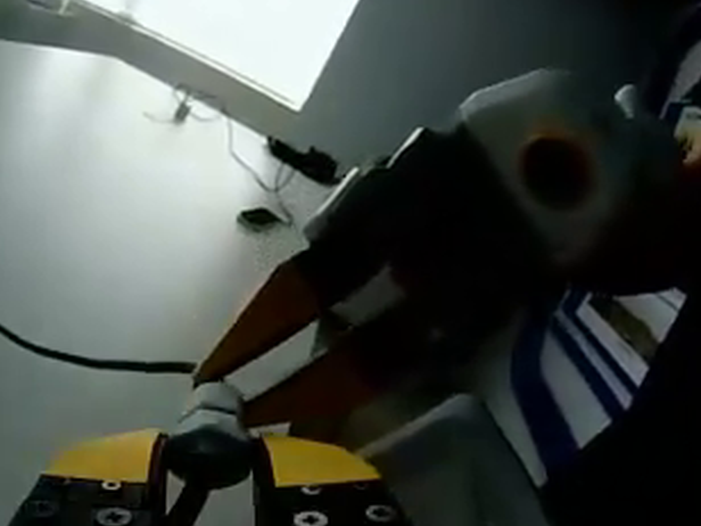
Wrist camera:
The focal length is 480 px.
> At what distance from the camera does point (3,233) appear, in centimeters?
approx. 40.6 centimeters
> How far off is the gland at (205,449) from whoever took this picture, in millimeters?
approx. 104 millimeters
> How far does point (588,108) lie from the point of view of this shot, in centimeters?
approx. 15.1 centimeters
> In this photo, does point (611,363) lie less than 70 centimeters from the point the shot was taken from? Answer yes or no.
no
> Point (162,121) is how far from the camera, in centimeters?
approx. 122.6 centimeters
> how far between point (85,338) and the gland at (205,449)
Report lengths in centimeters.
approx. 33.3 centimeters
